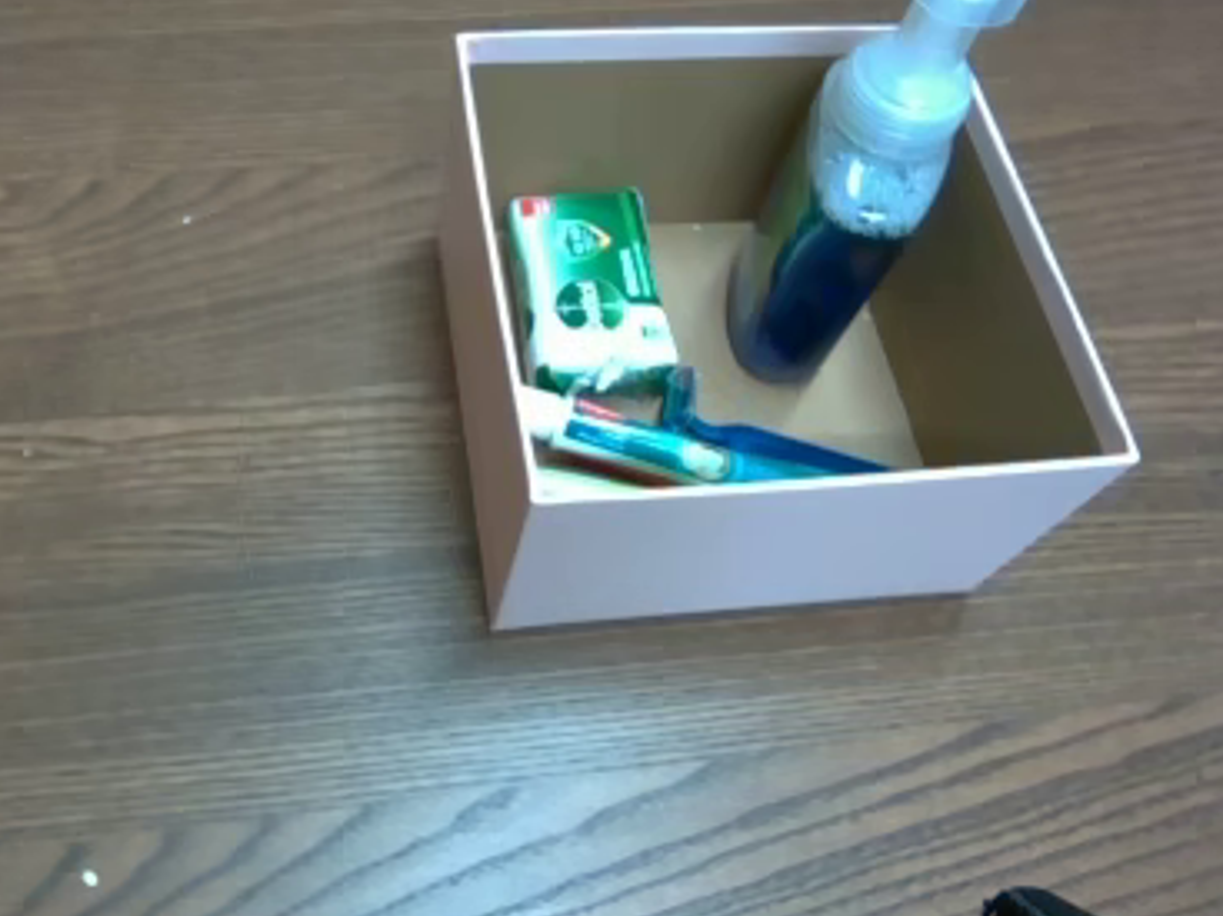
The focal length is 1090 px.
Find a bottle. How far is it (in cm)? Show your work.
Location: (861, 178)
Opposite edges: (810, 117), (942, 182)
Apparent span = √((942 − 810)² + (182 − 117)²) = 147 px
Actual span ≈ 4.9 cm
Distance from the camera = focal length × actual span / apparent span = 1090 × 4.9 / 147 = 36.3 cm
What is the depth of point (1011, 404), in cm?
37.6
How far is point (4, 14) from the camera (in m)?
0.51
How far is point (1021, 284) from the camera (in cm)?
36.5
